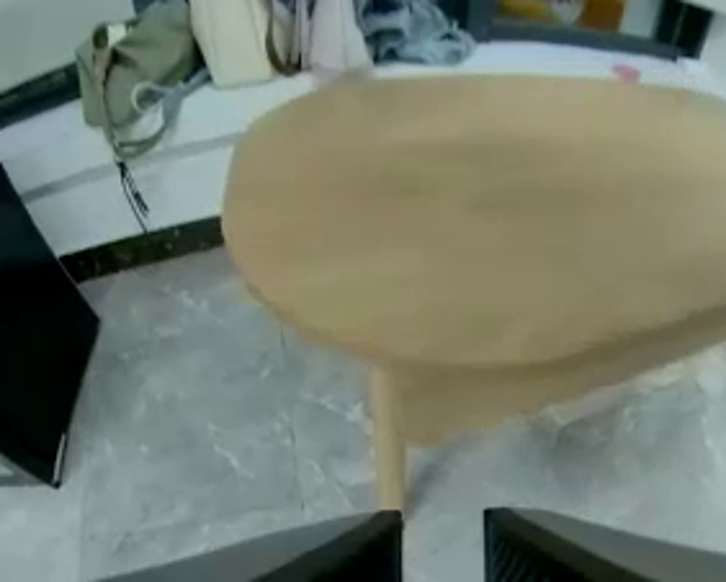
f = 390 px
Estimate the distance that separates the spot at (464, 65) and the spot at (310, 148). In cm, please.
63.6 centimetres
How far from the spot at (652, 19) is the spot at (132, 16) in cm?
Somewhere around 171.9 centimetres.
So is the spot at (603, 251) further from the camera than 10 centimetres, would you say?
yep
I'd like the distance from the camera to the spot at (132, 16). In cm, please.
75.4 centimetres, roughly.
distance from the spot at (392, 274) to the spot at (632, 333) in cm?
Best guess: 14.9 centimetres.
